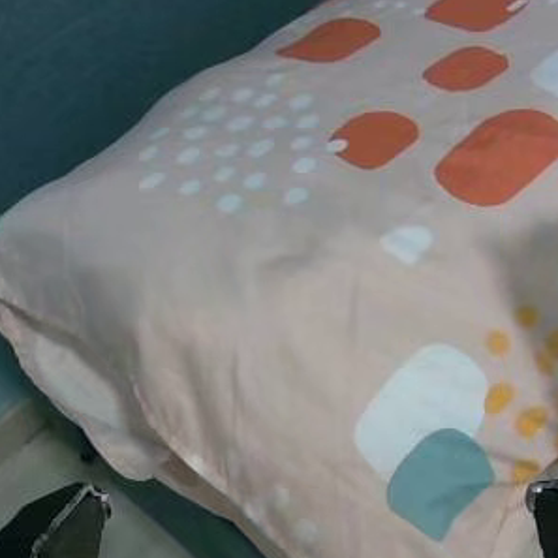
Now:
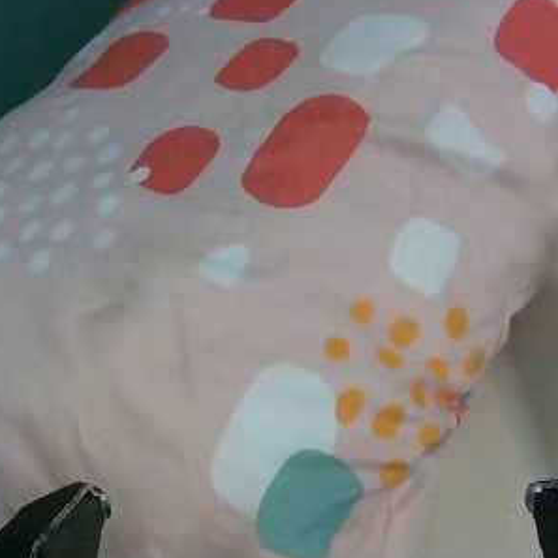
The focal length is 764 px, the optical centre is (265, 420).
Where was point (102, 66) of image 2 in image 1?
[311, 41]
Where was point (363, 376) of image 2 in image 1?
[516, 375]
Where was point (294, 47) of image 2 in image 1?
[504, 61]
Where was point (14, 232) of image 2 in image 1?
[208, 172]
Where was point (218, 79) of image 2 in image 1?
[426, 75]
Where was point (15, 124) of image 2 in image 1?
[220, 77]
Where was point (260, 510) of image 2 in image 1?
[394, 474]
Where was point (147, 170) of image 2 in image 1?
[345, 142]
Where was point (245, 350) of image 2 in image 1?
[412, 324]
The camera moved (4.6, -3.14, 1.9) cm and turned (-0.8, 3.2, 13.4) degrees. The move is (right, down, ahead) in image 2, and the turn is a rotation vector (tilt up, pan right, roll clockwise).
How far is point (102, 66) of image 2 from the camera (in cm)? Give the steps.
Same point in image 1: (311, 41)
Lens distortion: small
With the camera's turn undone = (311, 41) rotated by (0.8, -3.2, -13.4) degrees = (178, 32)
Parallax in x = 178 - 102 = 76 px
Pixels from centre = 178 - 265 = -87 px
Depth = (focal length · move right - pixels from centre · move ahead) / parallax = (764 · 4.6 - (-87) · 1.9) / 76 = (3514.4 - (-165.3)) / 76 = 3679.7 / 76 = 48.4 cm
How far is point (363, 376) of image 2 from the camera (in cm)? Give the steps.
Same point in image 1: (516, 375)
Lens distortion: small
With the camera's turn undone = (516, 375) rotated by (0.8, -3.2, -13.4) degrees = (452, 314)
Parallax in x = 452 - 363 = 89 px
Pixels from centre = 452 - 265 = 187 px
Depth = (focal length · move right - pixels from centre · move ahead) / parallax = (764 · 4.6 - 187 · 1.9) / 89 = (3514.4 - 355.3) / 89 = 3159.1 / 89 = 35.5 cm
